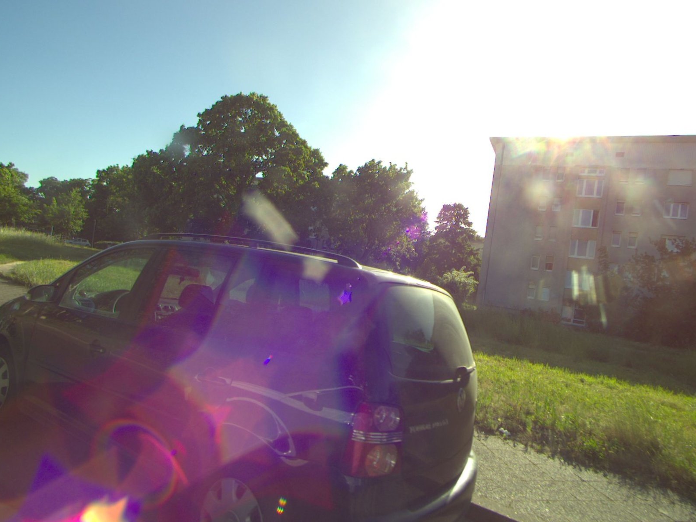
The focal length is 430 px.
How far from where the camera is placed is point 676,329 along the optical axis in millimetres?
22955

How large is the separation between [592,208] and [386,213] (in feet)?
63.8

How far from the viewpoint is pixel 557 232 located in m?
38.5

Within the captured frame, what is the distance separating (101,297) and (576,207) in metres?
41.6

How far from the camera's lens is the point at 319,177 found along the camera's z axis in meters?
45.5

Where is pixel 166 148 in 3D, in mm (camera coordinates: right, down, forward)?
(-16353, -9759, 39843)

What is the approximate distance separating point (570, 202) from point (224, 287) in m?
41.6

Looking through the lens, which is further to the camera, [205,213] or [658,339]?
[205,213]

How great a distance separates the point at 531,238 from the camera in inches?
1548

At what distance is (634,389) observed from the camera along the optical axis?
735 centimetres

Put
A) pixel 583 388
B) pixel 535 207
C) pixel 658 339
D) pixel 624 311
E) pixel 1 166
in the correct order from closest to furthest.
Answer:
pixel 583 388 < pixel 658 339 < pixel 624 311 < pixel 535 207 < pixel 1 166

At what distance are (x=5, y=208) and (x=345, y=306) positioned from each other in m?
57.7

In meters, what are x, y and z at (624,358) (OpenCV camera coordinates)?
(7.18, 2.43, 10.82)

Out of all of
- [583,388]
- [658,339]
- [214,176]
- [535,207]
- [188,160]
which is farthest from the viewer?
[535,207]

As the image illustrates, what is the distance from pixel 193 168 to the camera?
33.7m

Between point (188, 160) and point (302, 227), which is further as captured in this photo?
point (302, 227)

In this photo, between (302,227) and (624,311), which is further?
(302,227)

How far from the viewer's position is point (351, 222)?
43.1m

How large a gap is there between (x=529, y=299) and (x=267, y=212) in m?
25.2

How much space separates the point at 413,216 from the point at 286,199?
12.8m

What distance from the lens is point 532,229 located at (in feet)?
129

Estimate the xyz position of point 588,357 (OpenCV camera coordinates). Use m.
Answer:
(6.36, 2.47, 11.04)

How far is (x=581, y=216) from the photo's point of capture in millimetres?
37732
